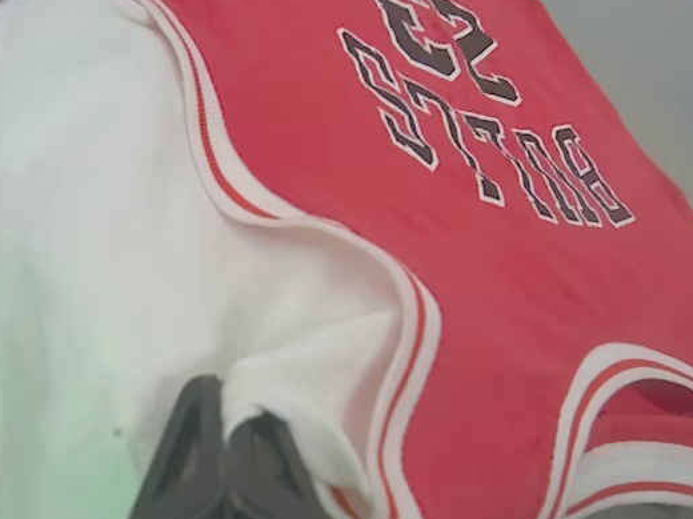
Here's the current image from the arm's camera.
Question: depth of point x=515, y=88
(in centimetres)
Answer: It's 34.6 cm away.

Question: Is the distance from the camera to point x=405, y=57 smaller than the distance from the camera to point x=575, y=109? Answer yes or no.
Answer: yes

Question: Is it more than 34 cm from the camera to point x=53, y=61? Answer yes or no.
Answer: no

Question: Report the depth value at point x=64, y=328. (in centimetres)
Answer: I'd estimate 11.1 cm.

